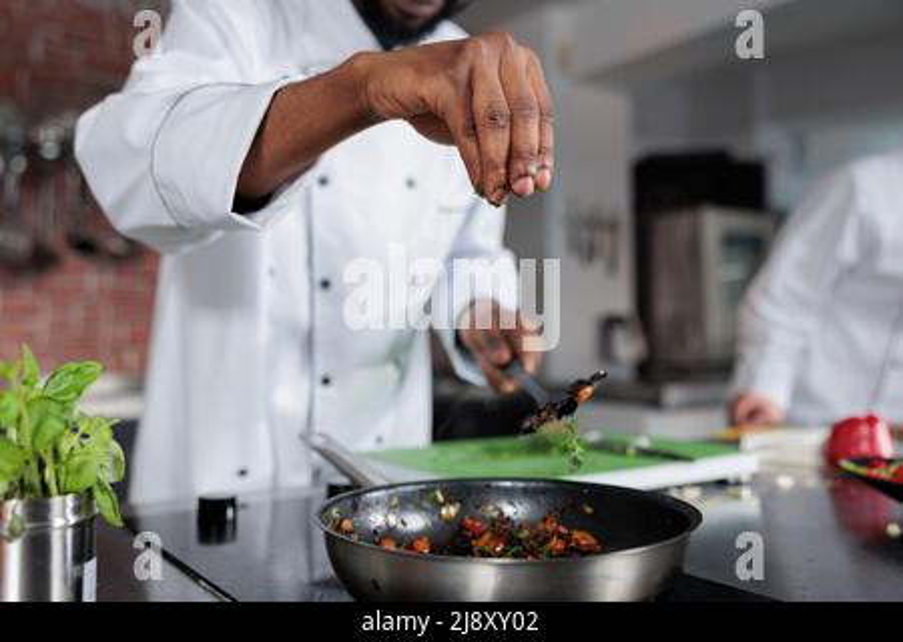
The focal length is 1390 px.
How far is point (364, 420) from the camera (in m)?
1.65
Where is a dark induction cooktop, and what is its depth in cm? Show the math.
Pixel: (295, 556)
Opposite edges: (127, 520), (759, 598)
Size in pixels = √((759 − 127)² + (598 − 520)²) = 637 px
Real size ≈ 51.9 cm
Depth = focal length × real size / size in pixels = 1390 × 51.9 / 637 = 113.3 cm
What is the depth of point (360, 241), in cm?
159.7
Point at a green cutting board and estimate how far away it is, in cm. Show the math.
Pixel: (528, 460)
Opposite edges: (368, 456), (733, 452)
Size in pixels = √((733 − 368)² + (456 − 452)²) = 365 px
Real size ≈ 37.7 cm
Depth = focal length × real size / size in pixels = 1390 × 37.7 / 365 = 143.6 cm
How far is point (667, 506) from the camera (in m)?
1.04
